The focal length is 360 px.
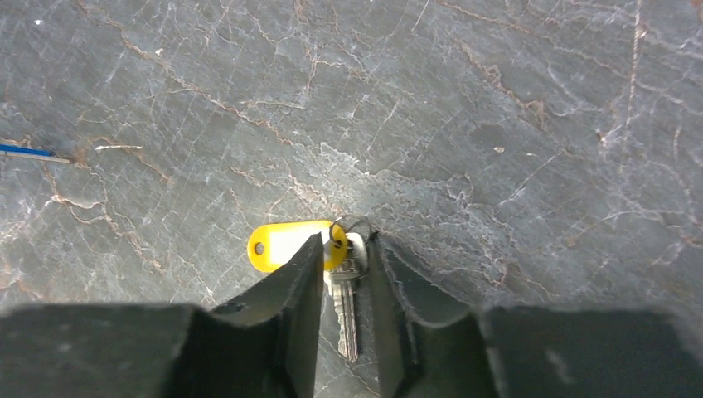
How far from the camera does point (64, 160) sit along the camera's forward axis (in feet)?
0.686

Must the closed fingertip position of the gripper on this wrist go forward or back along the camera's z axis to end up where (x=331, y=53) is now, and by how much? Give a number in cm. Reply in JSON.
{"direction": "forward", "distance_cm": 2.3}

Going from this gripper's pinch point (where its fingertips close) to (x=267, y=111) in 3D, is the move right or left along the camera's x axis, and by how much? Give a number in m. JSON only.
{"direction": "left", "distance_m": 0.039}

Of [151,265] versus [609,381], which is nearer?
[609,381]

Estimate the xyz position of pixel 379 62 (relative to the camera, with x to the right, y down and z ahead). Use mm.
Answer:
(14, -64, 165)

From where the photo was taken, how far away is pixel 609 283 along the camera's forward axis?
0.424 feet

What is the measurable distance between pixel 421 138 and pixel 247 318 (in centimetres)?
11.4

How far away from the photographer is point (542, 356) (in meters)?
0.030

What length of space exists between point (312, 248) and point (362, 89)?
8.2cm

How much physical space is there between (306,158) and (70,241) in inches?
5.76

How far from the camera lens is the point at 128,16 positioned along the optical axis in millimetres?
212

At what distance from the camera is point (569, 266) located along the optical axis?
133 mm

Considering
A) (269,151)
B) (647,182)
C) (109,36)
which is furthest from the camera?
(109,36)

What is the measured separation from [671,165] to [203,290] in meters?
0.201

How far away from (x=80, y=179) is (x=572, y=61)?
0.838 ft

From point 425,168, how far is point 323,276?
6.3 cm

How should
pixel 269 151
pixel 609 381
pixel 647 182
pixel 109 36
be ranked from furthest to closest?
pixel 109 36 > pixel 269 151 > pixel 647 182 > pixel 609 381

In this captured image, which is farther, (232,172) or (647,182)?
(232,172)

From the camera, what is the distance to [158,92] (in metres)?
0.198

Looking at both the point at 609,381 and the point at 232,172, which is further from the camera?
the point at 232,172

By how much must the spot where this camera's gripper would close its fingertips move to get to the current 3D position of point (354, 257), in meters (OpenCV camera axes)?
(0.004, 0.008, 0.004)

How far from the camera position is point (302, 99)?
173 mm

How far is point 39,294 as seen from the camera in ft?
0.656

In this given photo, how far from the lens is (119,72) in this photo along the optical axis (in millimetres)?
207

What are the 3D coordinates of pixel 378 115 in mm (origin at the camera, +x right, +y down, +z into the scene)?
(13, -38, 162)

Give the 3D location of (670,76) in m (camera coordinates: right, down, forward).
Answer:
(0.120, -0.046, 0.133)

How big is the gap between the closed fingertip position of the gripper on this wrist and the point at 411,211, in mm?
30
